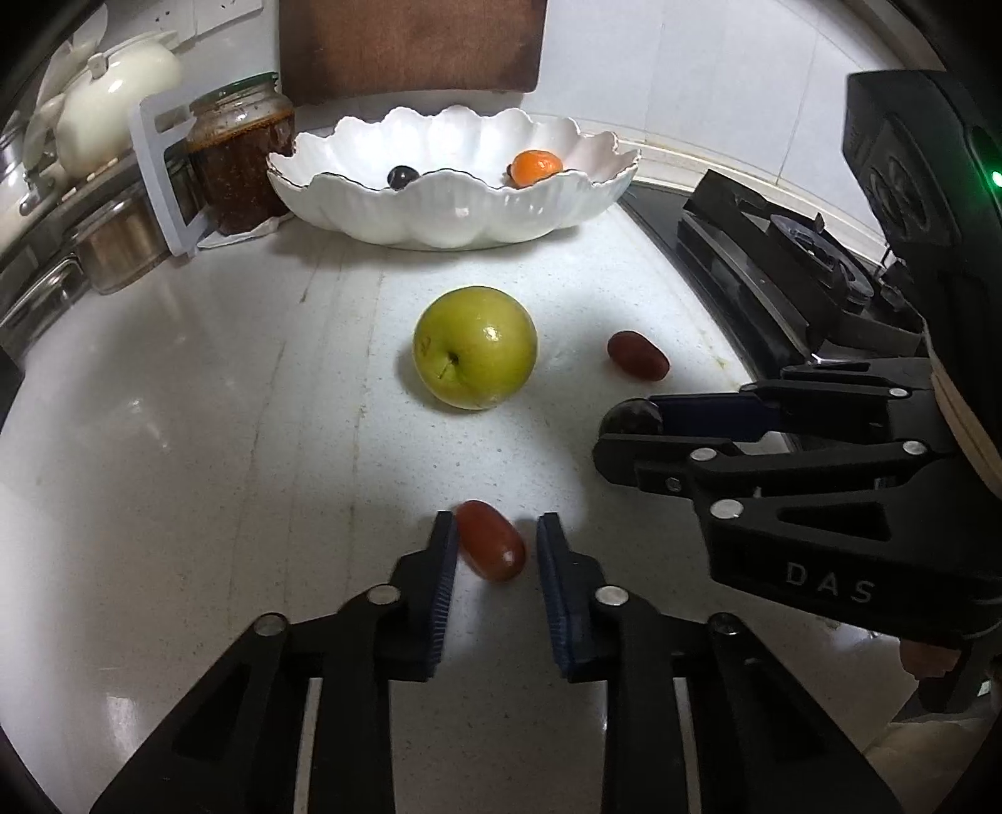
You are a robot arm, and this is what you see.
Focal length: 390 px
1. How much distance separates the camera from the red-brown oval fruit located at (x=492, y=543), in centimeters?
11.6cm
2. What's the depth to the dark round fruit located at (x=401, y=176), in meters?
0.260m
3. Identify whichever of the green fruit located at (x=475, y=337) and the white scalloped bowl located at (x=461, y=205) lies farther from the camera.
the white scalloped bowl
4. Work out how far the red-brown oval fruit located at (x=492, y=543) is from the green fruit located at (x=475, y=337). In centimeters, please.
6.9cm
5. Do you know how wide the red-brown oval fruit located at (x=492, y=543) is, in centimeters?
1.8cm
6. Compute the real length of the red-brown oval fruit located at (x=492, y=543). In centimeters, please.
2.9cm
